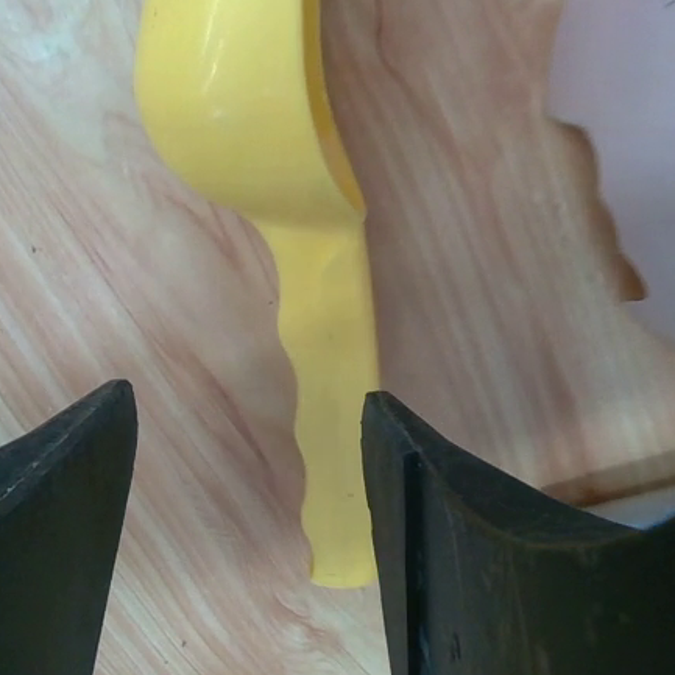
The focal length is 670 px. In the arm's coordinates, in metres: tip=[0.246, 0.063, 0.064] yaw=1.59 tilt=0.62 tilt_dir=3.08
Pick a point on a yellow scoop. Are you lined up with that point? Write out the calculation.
Yellow scoop: at (231, 74)
Going straight down, the gripper lands at: (244, 338)
Gap right in the picture ≈ -0.002 m
Gap up in the picture ≈ 0.069 m
Picture right, in the arm's axes = (cos(yaw), sin(yaw)) = (cos(1.59), sin(1.59)) = (-0.019, 1.000)
Picture up, in the arm's axes = (-sin(yaw), cos(yaw)) = (-1.000, -0.019)
Move = gap right × picture right + gap up × picture up = -0.002 × (-0.019, 1.000) + 0.069 × (-1.000, -0.019) = (-0.069, -0.003) m
New position = tip + move = (0.246, 0.063) + (-0.069, -0.003) = (0.177, 0.060) m
Distance to move = √((-0.069)² + (-0.003)²) = 0.069 m
Lined up (within 0.02 m)? 0.069 ≥ 0.02, so no
